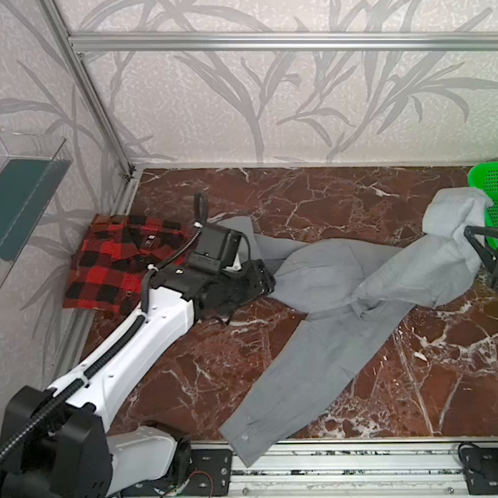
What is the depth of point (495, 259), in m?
0.558
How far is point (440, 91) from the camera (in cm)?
111.0
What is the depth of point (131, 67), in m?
1.041
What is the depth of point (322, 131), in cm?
120.8
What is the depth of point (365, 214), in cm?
114.4
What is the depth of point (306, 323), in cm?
93.6
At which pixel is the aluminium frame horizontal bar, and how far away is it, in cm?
(76, 39), 96.4 cm
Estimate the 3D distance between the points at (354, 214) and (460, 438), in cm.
55.8
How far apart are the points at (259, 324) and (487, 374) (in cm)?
48.3
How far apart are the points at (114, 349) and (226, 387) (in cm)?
43.2
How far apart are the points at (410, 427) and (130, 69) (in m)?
1.004
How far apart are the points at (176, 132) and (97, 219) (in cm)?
31.2
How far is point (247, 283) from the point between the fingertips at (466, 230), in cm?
38.0
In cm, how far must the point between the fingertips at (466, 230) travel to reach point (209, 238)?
38.1
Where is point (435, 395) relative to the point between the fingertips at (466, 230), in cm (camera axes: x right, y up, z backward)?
2.7, -34.1, -24.9
